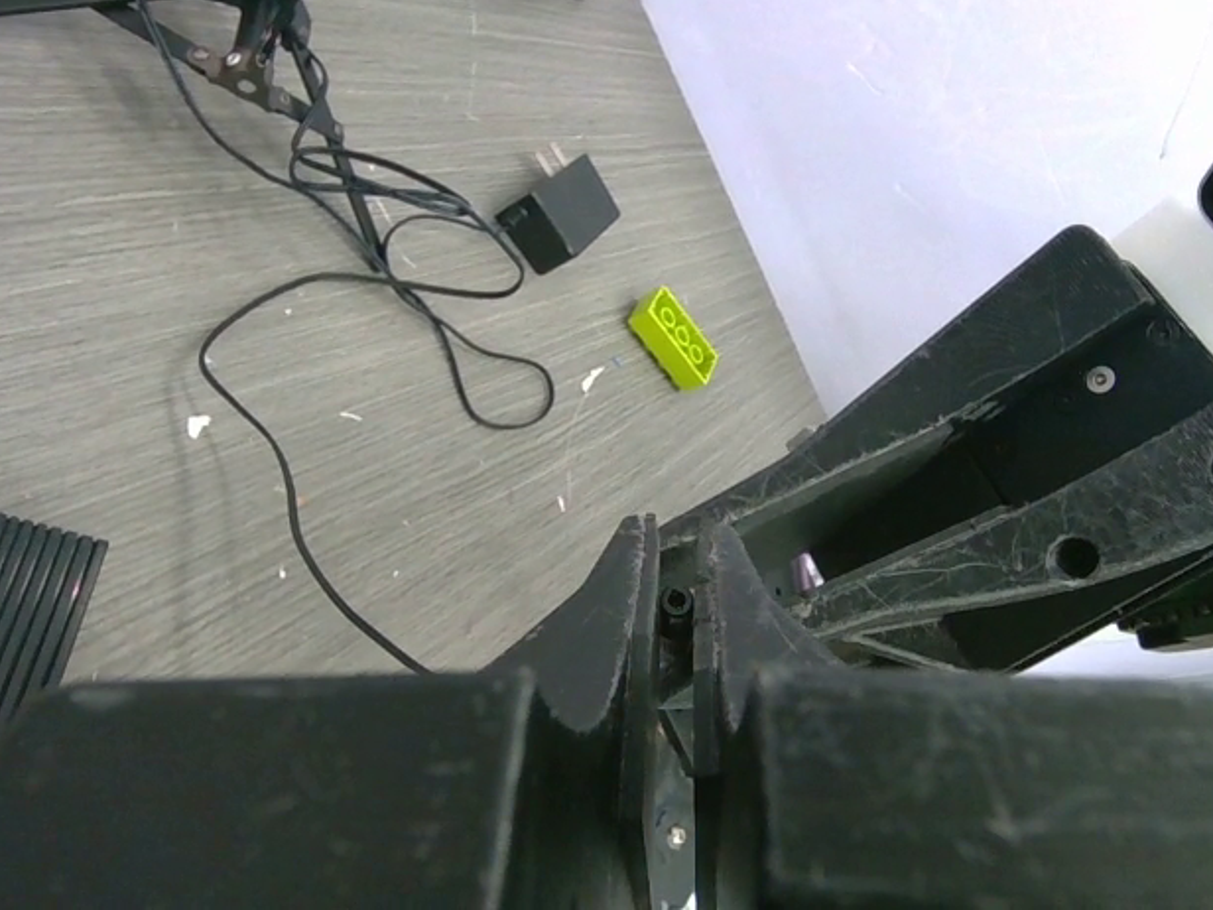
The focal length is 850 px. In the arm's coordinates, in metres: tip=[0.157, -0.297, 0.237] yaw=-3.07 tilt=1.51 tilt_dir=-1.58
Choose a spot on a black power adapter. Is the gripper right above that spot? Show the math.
Black power adapter: at (562, 215)
Spot straight below the gripper: (127, 749)
Offset right in the image ≈ 0.107 m
Offset up in the image ≈ 0.308 m
Image right, in the arm's axes = (cos(yaw), sin(yaw)) = (cos(-3.07), sin(-3.07)) = (-0.997, -0.072)
Image up, in the arm's axes = (-sin(yaw), cos(yaw)) = (0.072, -0.997)
Move = offset right × image right + offset up × image up = 0.107 × (-0.997, -0.072) + 0.308 × (0.072, -0.997) = (-0.085, -0.315) m
Goal = tip + move = (0.157, -0.297) + (-0.085, -0.315) = (0.072, -0.612) m
Length of the move = √((-0.085)² + (-0.315)²) = 0.326 m
Lined up (within 0.02 m)? 0.326 ≥ 0.02, so no
